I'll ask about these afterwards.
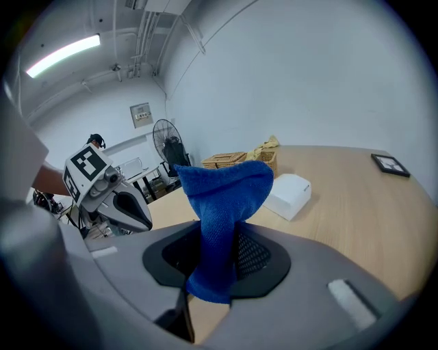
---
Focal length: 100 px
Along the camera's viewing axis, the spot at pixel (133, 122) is one hundred eighty-nine centimetres out.
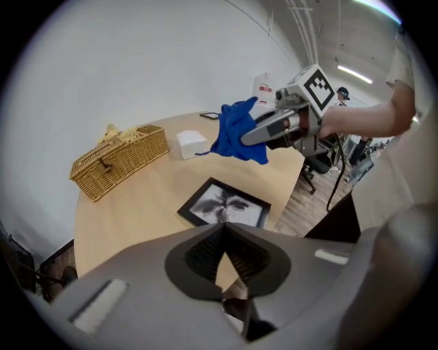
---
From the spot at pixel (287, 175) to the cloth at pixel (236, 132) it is twenty-three centimetres.
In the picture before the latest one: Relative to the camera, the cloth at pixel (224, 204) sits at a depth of nine centimetres.
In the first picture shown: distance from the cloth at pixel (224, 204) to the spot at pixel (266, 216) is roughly nineteen centimetres
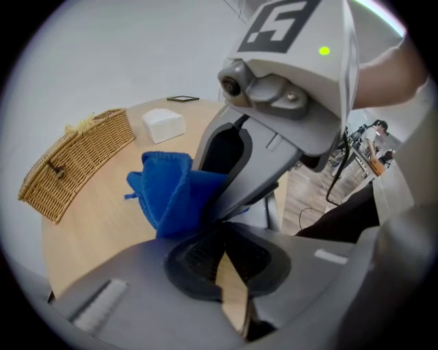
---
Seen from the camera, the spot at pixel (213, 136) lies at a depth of twelve centimetres.
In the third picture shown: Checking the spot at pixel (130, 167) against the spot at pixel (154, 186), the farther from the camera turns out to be the spot at pixel (130, 167).
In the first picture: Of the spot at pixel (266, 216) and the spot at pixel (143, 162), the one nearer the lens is the spot at pixel (266, 216).
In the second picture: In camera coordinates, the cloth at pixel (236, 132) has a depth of sixteen centimetres.
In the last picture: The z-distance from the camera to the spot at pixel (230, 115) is eleven centimetres.
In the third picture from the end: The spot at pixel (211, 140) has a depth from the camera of one hundred fifty-one centimetres.
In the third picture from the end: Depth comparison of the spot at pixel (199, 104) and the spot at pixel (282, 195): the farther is the spot at pixel (199, 104).
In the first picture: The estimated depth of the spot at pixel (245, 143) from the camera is one hundred eight centimetres.
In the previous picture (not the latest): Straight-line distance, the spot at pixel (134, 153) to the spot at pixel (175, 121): fifty-eight centimetres.
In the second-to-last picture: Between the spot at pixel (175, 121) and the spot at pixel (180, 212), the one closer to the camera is the spot at pixel (180, 212).
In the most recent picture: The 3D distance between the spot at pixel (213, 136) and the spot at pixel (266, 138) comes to six centimetres.
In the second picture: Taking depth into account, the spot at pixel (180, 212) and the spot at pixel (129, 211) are twelve centimetres apart.
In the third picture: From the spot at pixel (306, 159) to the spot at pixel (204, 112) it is forty-seven centimetres.
